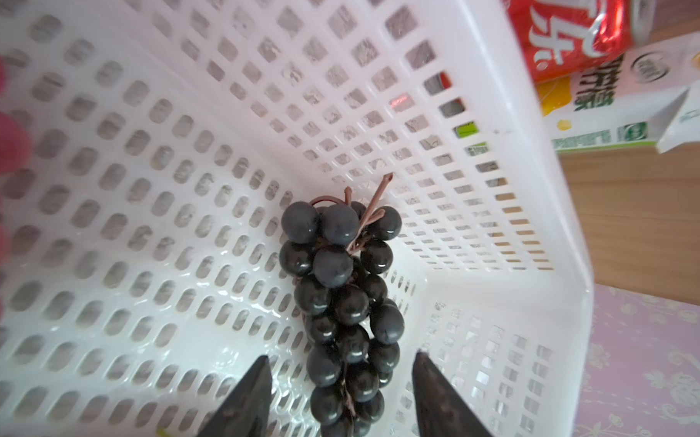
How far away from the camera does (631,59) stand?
168 millimetres

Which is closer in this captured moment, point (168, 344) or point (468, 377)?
point (168, 344)

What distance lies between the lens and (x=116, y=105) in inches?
3.90

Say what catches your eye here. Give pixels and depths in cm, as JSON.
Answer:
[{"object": "white basket", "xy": [536, 192], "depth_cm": 10.7}]

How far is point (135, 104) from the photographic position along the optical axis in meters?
0.102

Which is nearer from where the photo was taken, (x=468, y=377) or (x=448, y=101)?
(x=448, y=101)

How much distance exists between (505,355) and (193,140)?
0.227 meters

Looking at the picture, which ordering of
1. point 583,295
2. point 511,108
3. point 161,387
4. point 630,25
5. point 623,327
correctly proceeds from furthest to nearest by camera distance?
point 623,327, point 583,295, point 630,25, point 161,387, point 511,108

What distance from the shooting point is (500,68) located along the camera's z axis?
73 millimetres

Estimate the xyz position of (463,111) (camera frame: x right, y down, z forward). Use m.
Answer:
(0.038, -0.033, 0.088)

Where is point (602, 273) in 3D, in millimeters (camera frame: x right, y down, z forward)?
(222, 46, 234)

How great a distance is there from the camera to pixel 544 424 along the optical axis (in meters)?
0.160

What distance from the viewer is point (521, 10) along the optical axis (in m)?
0.166

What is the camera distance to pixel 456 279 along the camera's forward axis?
0.693ft

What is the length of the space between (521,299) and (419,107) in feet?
0.549

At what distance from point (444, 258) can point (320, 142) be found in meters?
0.121

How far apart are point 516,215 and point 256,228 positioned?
129mm

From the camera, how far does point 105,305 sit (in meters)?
0.102
